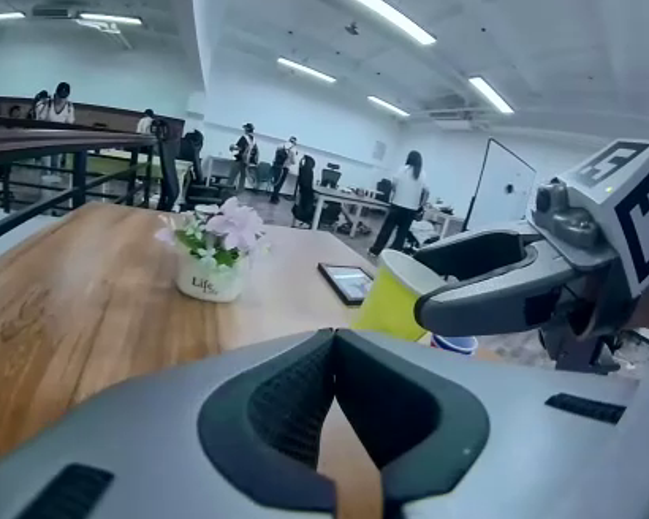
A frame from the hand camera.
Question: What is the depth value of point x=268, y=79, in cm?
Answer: About 459.4 cm

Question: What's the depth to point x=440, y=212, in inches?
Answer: About 175.2 in

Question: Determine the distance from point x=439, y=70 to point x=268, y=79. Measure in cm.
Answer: About 384.3 cm

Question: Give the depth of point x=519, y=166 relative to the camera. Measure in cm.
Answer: About 216.6 cm

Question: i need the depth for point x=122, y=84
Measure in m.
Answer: About 3.281 m

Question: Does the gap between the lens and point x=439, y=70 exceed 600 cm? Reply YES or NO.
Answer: NO

